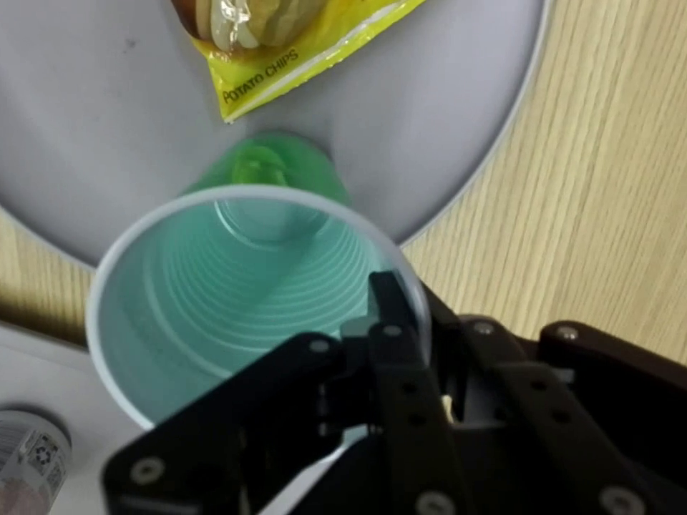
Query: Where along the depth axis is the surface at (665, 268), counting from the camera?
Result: ~29.0 centimeters
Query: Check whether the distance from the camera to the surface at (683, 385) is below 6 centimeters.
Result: no
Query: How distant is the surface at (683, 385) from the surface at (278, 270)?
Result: ~15.2 centimeters
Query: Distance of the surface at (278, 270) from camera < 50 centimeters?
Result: yes
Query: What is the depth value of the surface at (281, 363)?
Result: ~11.4 centimeters
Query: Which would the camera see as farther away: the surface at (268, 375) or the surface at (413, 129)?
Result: the surface at (413, 129)
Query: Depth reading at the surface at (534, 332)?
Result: ~29.5 centimeters
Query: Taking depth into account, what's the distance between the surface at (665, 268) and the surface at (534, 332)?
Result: ~7.4 centimeters
